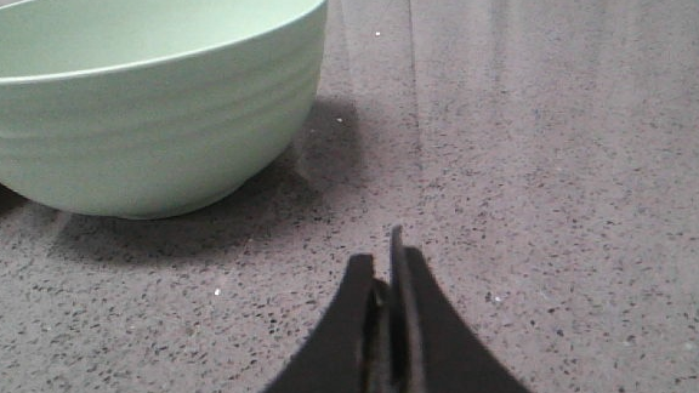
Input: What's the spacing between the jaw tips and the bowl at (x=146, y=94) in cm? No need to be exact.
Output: 15 cm
